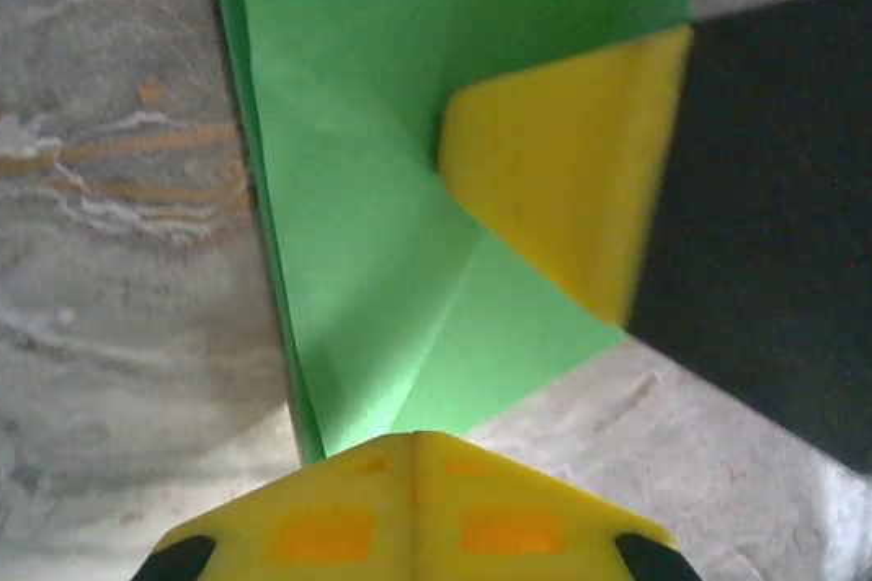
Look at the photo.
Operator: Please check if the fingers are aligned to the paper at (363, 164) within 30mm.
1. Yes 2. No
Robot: 2
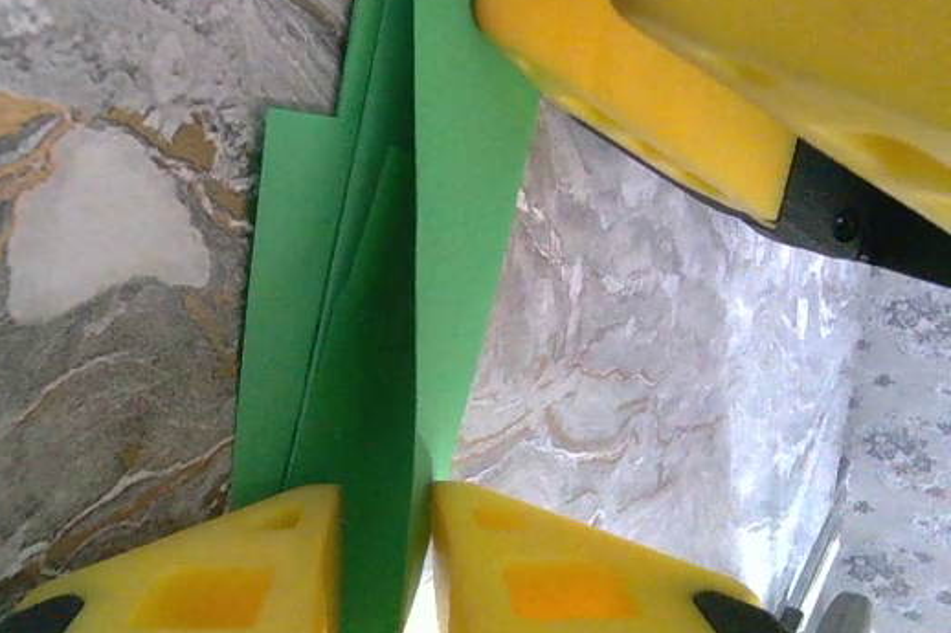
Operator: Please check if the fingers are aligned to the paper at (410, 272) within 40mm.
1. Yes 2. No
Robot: 1
